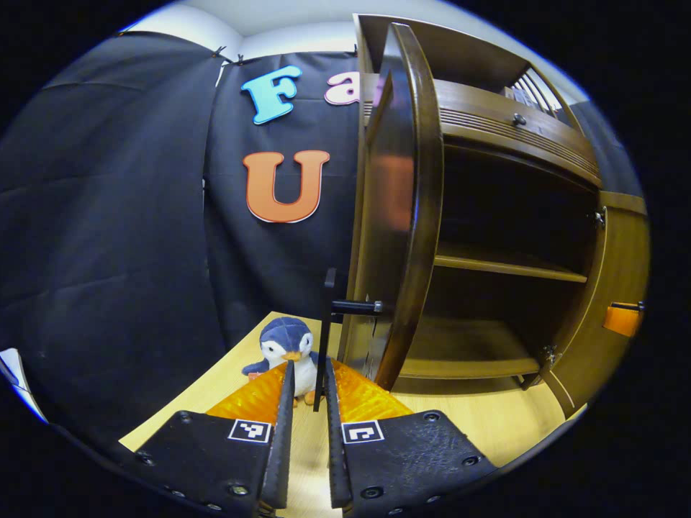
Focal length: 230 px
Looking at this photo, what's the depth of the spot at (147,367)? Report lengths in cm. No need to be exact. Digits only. 45
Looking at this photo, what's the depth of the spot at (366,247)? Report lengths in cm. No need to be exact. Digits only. 31
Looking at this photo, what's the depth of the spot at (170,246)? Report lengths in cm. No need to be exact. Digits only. 54
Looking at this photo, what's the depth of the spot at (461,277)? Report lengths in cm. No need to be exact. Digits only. 64
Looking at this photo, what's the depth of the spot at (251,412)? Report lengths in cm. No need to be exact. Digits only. 7
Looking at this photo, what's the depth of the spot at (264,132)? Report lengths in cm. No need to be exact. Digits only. 66
